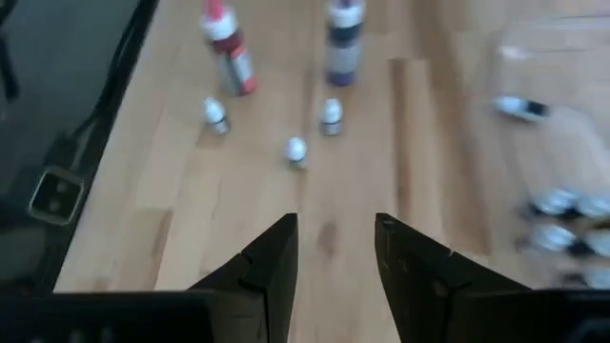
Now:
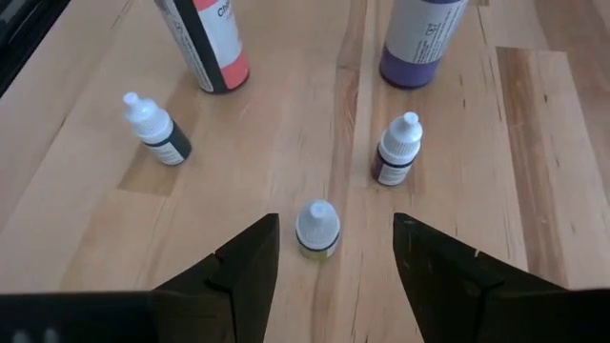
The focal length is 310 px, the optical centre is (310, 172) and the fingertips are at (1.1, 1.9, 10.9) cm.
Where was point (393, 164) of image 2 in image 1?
[328, 123]
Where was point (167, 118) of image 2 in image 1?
[221, 110]
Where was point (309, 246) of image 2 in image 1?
[291, 158]
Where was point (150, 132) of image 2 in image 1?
[213, 117]
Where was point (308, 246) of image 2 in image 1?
[291, 158]
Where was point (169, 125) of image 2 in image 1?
[222, 113]
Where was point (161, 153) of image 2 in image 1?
[216, 128]
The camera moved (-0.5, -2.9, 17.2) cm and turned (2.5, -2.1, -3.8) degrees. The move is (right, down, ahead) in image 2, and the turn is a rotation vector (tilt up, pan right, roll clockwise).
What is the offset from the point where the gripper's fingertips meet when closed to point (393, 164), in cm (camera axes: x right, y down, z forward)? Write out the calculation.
Match in image 1: (328, 123)
Lens distortion: small
With the camera's turn undone = (328, 123) rotated by (-2.5, 2.1, 3.8) degrees = (342, 138)
Disparity in x = 342 − 393 = -51 px
Pixels from centre = 342 − 310 = 32 px
Depth = (focal length × move right − pixels from centre × move ahead) / disparity = (310 × (-0.5) − 32 × 17.2) / (-51) = (-155 − 550.4) / (-51) = -705.4 / (-51) = 13.8 cm
Right of the camera = (x − centre x) × depth / focal length = (393 − 310) × 13.8 / 310 = 3.7 cm
Down from the camera = (y − centre y) × depth / focal length = (164 − 172) × 13.8 / 310 = -0.4 cm
Offset = (right, down, depth) − fingertips = (3.7, -0.4, 13.8) − (1.1, 1.9, 10.9) = (2.6, -2.3, 2.9) cm
Is that point where the fingertips would close? no
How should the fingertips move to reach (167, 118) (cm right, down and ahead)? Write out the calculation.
Match in image 1: (221, 110)
Lens distortion: small
With the camera's turn undone = (221, 110) rotated by (-2.5, 2.1, 3.8) degrees = (238, 119)
Disparity in x = 238 − 167 = 71 px
Pixels from centre = 238 − 310 = -72 px
Depth = (focal length × move right − pixels from centre × move ahead) / disparity = (310 × (-0.5) − (-72) × 17.2) / 71 = (-155 − (-1238.4)) / 71 = 1083.4 / 71 = 15.3 cm
Right of the camera = (x − centre x) × depth / focal length = (167 − 310) × 15.3 / 310 = -7.1 cm
Down from the camera = (y − centre y) × depth / focal length = (118 − 172) × 15.3 / 310 = -2.7 cm
Offset = (right, down, depth) − fingertips = (-7.1, -2.7, 15.3) − (1.1, 1.9, 10.9) = (-8.2, -4.6, 4.4) cm
Is that point where the fingertips would close? no
